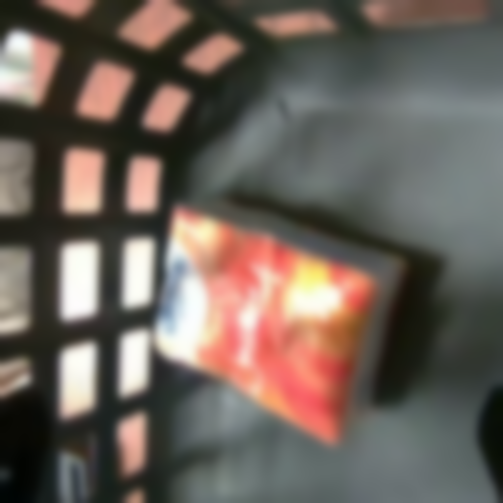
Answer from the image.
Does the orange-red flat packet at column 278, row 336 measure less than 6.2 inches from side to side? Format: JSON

{"value": true}

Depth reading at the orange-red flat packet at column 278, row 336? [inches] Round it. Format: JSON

{"value_in": 5}

